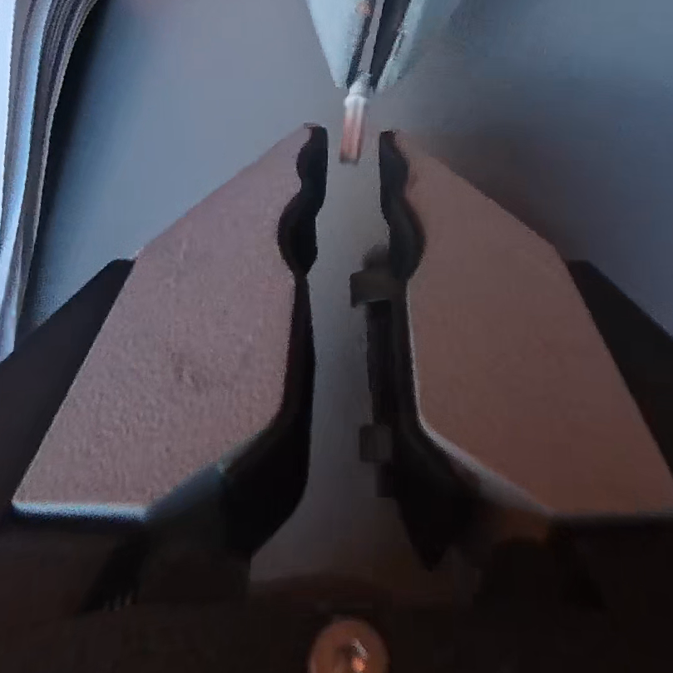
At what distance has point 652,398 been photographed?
77 mm

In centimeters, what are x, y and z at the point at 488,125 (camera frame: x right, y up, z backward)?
(4.2, 5.9, -17.3)

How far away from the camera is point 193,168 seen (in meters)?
0.183

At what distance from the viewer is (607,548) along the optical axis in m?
0.066

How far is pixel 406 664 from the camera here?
0.056m

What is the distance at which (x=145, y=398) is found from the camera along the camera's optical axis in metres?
0.079

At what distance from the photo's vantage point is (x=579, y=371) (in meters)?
0.080

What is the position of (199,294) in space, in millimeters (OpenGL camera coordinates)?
(-18, 7, -91)

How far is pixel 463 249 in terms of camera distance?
9.6 centimetres

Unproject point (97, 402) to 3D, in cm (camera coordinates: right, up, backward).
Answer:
(-2.6, -0.6, -7.9)

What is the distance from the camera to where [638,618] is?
62 mm

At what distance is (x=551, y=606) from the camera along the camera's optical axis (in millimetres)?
63
